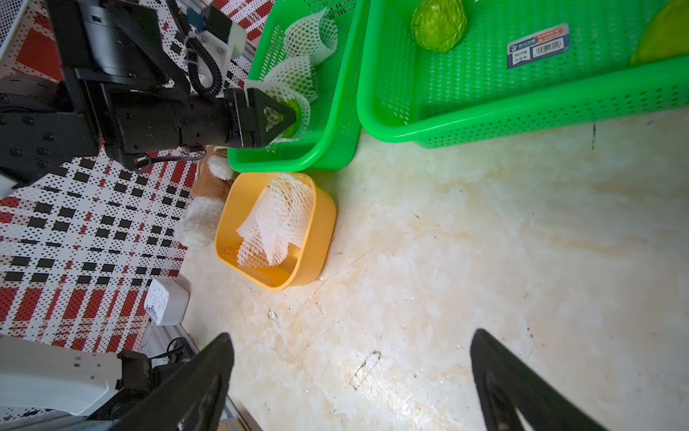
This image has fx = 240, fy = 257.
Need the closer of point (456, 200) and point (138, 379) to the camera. point (456, 200)
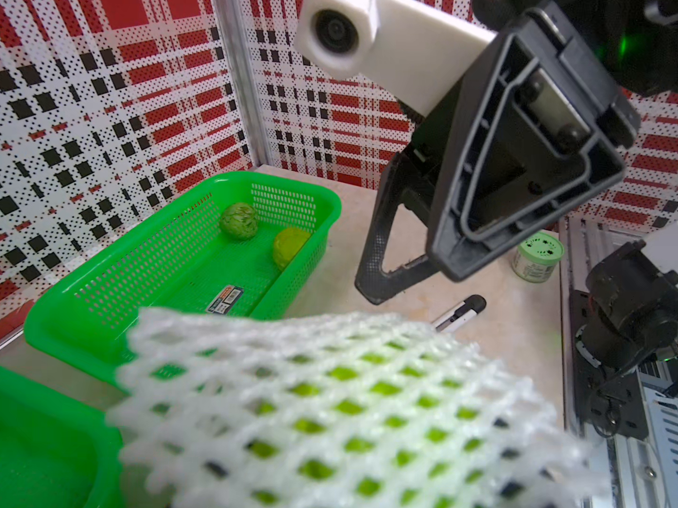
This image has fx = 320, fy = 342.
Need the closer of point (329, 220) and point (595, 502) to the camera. point (595, 502)
